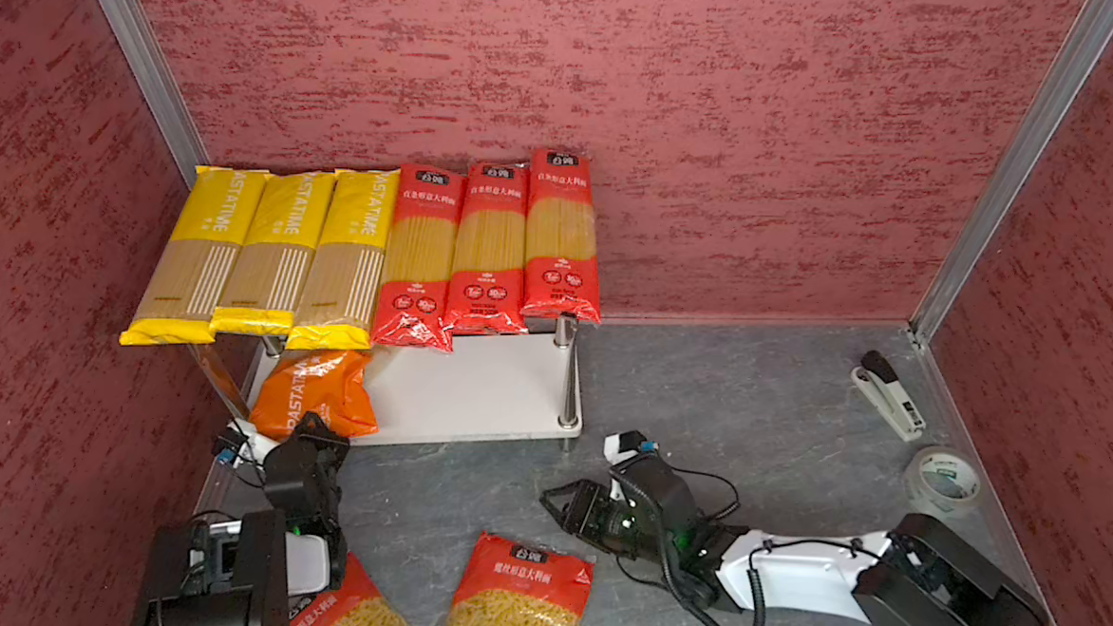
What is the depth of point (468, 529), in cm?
97.8
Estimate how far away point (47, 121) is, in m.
0.743
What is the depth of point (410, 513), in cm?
99.3
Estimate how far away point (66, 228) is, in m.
0.769
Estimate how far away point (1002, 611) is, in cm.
49.8
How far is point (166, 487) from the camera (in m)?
0.972
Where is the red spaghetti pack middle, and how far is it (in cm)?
(489, 273), 75.8 cm
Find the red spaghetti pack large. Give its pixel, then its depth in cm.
(422, 237), 80.0 cm
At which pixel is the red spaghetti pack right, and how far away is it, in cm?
(560, 282), 75.6 cm
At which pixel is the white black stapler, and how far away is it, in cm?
(889, 397), 109.3 cm
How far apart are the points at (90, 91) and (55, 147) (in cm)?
10.4
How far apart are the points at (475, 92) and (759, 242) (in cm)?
50.8
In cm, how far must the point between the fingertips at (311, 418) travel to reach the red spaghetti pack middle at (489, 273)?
36.8
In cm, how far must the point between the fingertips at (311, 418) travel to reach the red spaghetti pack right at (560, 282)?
42.5
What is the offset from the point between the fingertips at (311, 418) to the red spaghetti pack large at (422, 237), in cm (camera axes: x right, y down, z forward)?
18.4, -21.6, -14.6
